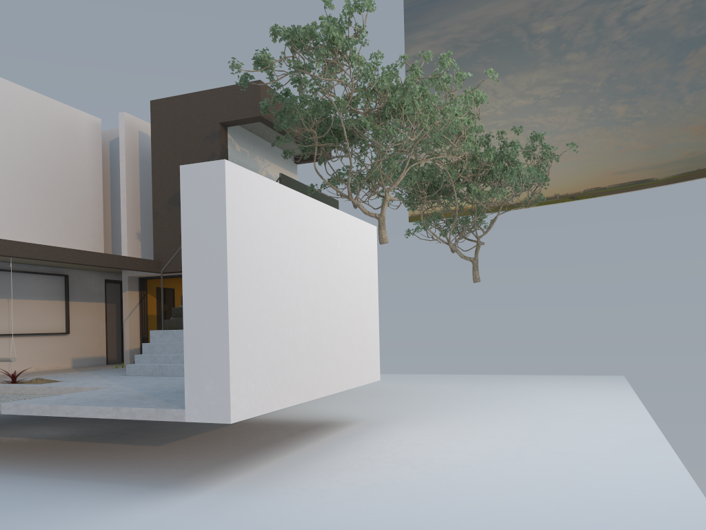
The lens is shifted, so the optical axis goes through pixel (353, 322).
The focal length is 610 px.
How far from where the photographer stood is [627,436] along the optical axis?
7742 mm

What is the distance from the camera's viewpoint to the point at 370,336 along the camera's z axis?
898cm

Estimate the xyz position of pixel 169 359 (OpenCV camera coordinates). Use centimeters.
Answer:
(-297, 60, 987)

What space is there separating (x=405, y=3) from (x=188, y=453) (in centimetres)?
2223

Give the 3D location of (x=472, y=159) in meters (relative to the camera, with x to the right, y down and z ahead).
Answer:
(3.25, -4.42, 16.54)

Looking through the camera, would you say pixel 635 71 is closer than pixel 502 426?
No

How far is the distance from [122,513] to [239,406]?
4.27 feet

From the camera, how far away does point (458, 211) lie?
63.0 ft

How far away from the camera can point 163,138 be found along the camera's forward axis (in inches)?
518

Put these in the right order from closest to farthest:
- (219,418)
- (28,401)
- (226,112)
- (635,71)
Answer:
1. (219,418)
2. (28,401)
3. (226,112)
4. (635,71)

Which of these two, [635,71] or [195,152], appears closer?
[195,152]

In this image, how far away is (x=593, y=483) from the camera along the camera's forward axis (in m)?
5.55

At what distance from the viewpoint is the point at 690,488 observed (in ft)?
17.4

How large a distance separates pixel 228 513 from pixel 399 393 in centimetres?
845

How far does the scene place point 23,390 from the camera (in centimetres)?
852

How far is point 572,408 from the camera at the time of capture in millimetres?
10272

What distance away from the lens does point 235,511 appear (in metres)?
4.95

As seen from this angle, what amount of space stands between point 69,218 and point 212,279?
955 cm

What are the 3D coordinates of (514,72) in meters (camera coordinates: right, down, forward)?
(5.77, -8.93, 21.71)

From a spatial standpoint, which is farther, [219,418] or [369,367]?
[369,367]

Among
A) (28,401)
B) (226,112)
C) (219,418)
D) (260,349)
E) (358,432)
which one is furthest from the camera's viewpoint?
(226,112)

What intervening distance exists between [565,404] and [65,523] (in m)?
8.53

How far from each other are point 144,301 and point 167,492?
954 centimetres
